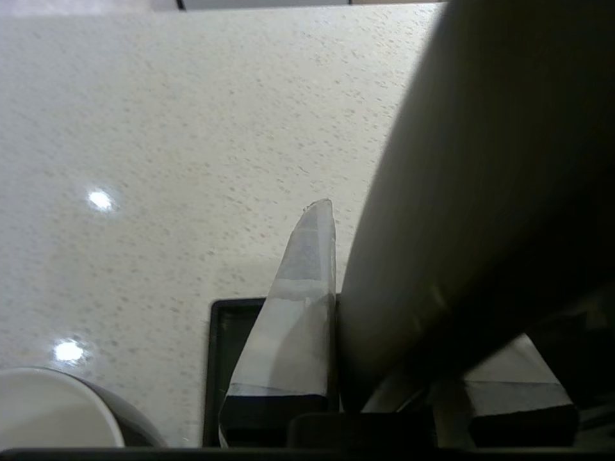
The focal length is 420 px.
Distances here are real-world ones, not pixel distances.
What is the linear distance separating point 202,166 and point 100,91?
0.435 ft

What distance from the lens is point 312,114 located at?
362 millimetres

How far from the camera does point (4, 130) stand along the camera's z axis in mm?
357

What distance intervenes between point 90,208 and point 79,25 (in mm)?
231

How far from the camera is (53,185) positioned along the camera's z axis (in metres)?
0.326

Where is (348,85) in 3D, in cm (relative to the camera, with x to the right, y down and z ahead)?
(3.8, -13.3, 38.0)

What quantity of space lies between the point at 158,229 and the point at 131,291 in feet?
0.161

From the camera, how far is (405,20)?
0.431 meters

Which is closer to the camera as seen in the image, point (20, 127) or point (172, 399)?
point (172, 399)

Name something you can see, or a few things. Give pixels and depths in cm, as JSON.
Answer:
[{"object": "cup", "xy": [16, 410], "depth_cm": 15.4}]

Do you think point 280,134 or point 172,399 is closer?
point 172,399

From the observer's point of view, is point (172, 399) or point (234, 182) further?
point (234, 182)

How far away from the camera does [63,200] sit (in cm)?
31.8

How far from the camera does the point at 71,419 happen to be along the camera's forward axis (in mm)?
152

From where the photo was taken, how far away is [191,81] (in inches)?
15.14

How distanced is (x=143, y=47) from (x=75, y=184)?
0.545ft

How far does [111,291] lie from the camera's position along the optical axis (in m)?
0.278

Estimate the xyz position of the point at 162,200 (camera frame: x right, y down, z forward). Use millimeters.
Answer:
(-108, -23, 317)
